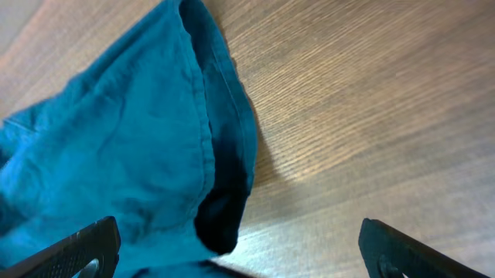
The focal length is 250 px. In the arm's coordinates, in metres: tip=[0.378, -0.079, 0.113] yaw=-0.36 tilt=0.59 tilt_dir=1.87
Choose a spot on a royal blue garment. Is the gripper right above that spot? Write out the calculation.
Royal blue garment: at (131, 150)
Going straight down, the gripper lands at: (302, 185)
Offset right in the image ≈ -0.173 m
Offset up in the image ≈ 0.027 m
Image right, in the arm's axes = (cos(yaw), sin(yaw)) = (cos(-0.36), sin(-0.36)) = (0.936, -0.352)
Image up, in the arm's axes = (-sin(yaw), cos(yaw)) = (0.352, 0.936)
Move = offset right · image right + offset up · image up = -0.173 · (0.936, -0.352) + 0.027 · (0.352, 0.936) = (-0.152, 0.086) m
Goal = tip + move = (0.378, -0.079) + (-0.152, 0.086) = (0.226, 0.007) m
Distance to move = √((-0.152)² + 0.086²) = 0.175 m
Lined up (within 0.02 m)? 0.175 ≥ 0.02, so no
